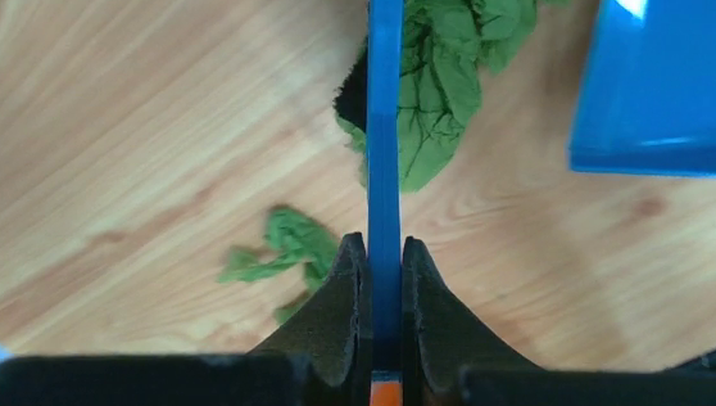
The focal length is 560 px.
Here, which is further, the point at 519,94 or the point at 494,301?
the point at 494,301

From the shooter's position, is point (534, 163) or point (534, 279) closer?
point (534, 163)

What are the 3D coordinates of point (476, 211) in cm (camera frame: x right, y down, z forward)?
(6.0, 0.4, 27.4)

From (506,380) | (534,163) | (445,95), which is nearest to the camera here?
(506,380)

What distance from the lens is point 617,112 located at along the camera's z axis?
0.24m

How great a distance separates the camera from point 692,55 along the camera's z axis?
0.22 metres

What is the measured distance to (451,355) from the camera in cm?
7.5

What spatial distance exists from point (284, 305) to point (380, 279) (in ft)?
0.70

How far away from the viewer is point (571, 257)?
0.937ft

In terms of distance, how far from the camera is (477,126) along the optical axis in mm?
251

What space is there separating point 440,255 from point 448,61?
115mm

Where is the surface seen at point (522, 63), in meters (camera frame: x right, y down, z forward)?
(0.072, -0.061, 0.234)

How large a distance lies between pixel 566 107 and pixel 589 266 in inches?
3.69

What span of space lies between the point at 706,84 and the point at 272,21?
189 mm

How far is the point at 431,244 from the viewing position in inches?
11.26

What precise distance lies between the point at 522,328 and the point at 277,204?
15.5 centimetres

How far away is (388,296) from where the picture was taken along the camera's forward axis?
0.10 m

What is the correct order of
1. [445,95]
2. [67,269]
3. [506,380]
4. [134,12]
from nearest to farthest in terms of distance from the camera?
[506,380], [445,95], [134,12], [67,269]

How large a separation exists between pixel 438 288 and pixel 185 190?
200 mm

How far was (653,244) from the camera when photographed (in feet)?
0.92

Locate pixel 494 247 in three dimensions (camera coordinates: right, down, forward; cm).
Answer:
(7.1, 2.3, 28.5)

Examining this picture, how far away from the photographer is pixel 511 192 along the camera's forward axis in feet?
0.88
